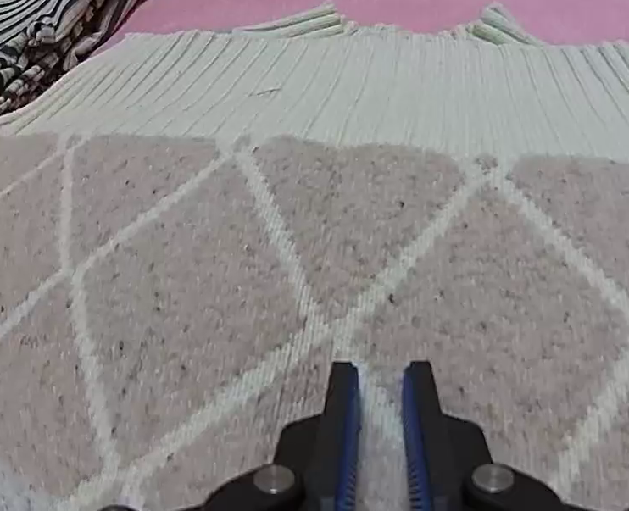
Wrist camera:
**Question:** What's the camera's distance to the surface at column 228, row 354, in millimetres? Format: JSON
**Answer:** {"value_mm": 138}

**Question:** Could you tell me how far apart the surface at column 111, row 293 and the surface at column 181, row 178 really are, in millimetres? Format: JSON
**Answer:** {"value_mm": 50}

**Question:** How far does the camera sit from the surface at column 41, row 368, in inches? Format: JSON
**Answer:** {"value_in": 5.7}

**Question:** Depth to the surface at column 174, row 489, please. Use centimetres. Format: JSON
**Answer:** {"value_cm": 11.6}

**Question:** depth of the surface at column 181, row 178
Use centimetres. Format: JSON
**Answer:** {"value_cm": 18.2}

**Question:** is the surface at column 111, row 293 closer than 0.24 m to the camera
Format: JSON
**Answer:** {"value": true}

